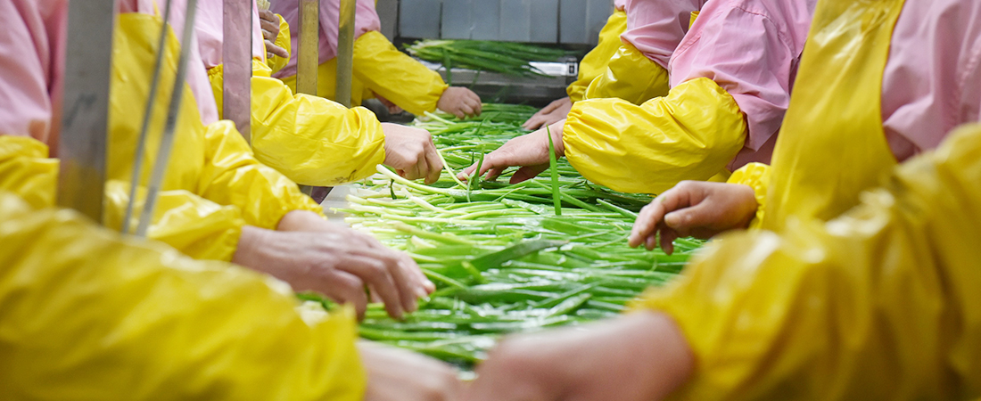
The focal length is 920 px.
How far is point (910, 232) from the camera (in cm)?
60.5
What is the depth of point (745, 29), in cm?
131.4
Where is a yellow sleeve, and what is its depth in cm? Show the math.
Position in the image: (655, 137)
Edges: (566, 151), (745, 126)
Apparent span = √((745 - 566)² + (151 - 126)²) = 181 px
Physical span ≈ 26.0 cm
Depth = focal length × physical span / apparent span = 920 × 26.0 / 181 = 132.2 cm
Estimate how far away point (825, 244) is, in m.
0.603
